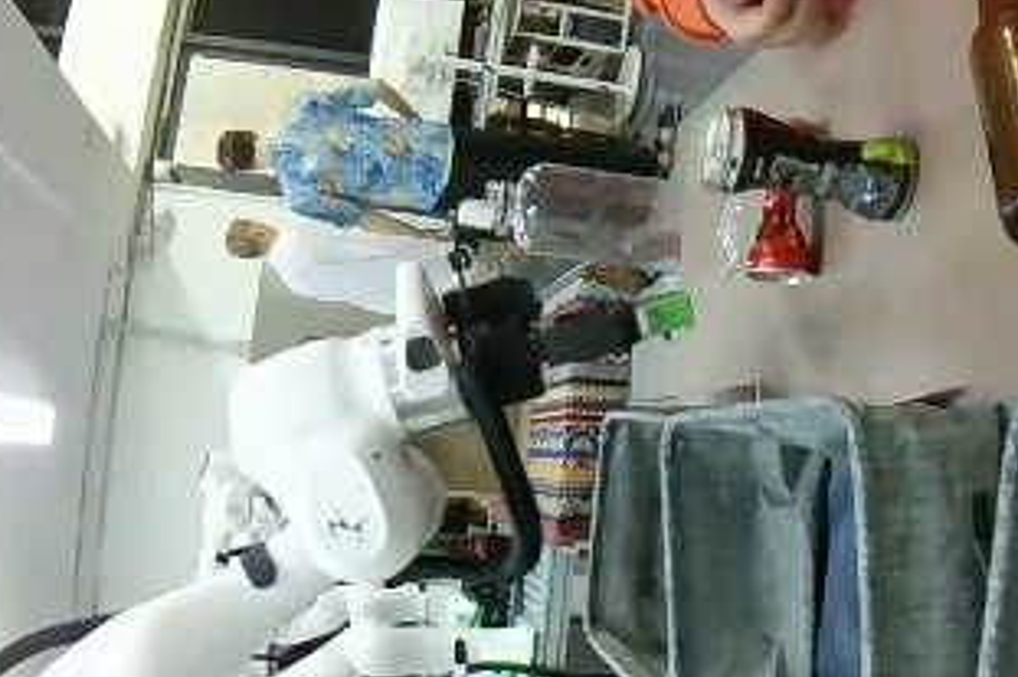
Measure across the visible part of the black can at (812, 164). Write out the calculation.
Real size ≈ 13.3 cm
Endpoints: (704, 145), (913, 182)
Size in the image = sqrt((913 - 704)^2 + (182 - 145)^2) = 212 px
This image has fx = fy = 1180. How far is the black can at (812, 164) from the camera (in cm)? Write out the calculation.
Depth = focal length * real size / size in the image = 1180 * 13.3 / 212 = 74.0 cm
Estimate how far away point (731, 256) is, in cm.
107.3
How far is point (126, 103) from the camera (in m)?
5.490
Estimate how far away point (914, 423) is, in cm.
53.0
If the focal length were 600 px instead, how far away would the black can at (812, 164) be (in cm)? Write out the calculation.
Depth = focal length * real size / size in the image = 600 * 13.3 / 212 = 37.6 cm
